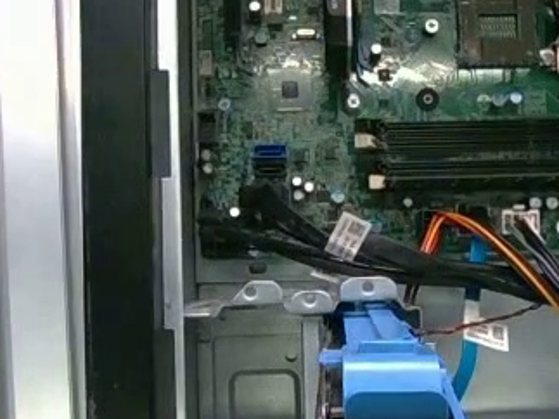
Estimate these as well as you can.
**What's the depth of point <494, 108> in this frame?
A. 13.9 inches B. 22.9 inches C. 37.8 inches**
A.

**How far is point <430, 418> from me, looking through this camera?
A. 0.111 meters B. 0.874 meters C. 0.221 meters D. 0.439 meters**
A.

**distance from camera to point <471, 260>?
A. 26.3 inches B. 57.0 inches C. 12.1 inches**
C.

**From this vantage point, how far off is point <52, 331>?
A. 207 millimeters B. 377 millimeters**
B.

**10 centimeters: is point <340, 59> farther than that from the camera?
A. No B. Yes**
B.

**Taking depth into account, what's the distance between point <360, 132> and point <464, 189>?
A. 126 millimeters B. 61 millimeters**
B.

